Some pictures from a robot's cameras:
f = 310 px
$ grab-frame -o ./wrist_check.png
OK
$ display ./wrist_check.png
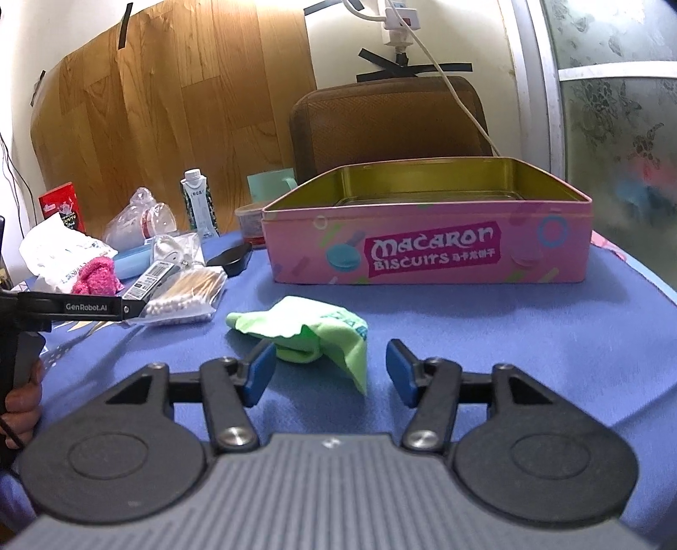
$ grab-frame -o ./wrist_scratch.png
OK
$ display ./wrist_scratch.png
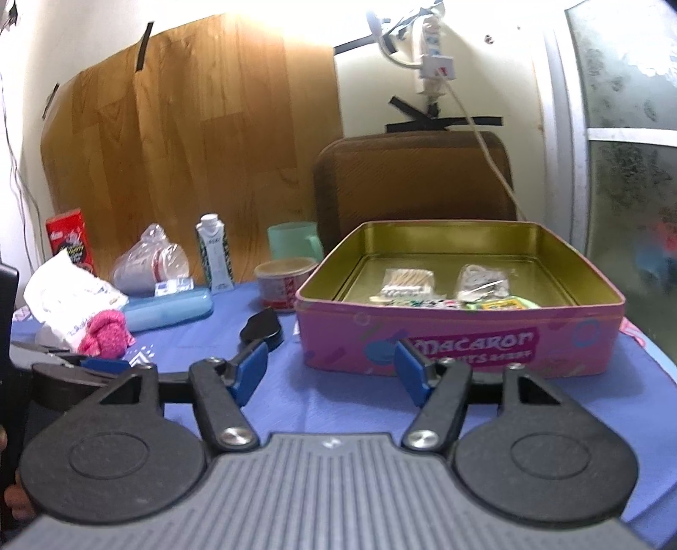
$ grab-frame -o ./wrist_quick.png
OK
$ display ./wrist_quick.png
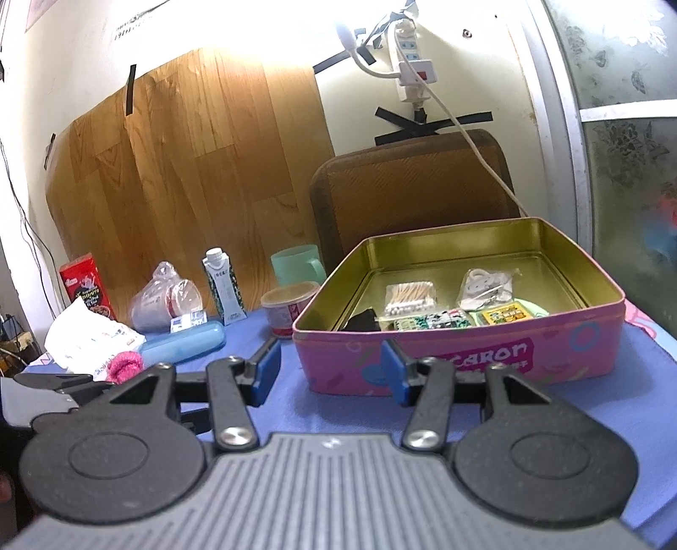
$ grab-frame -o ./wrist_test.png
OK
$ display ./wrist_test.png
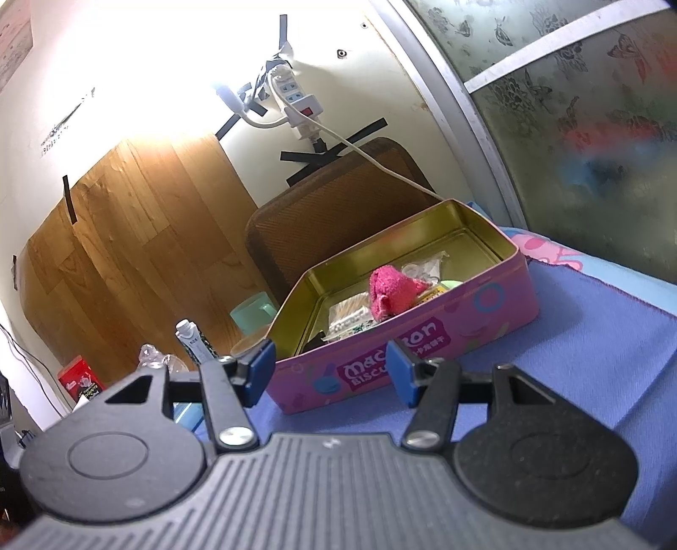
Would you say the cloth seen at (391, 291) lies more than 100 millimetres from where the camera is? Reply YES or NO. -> YES
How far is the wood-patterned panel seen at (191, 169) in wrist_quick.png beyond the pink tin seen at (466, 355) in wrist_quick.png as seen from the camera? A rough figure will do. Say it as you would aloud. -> three hundred forty-nine millimetres
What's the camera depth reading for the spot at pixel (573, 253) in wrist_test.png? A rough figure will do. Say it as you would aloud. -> two hundred eighty millimetres
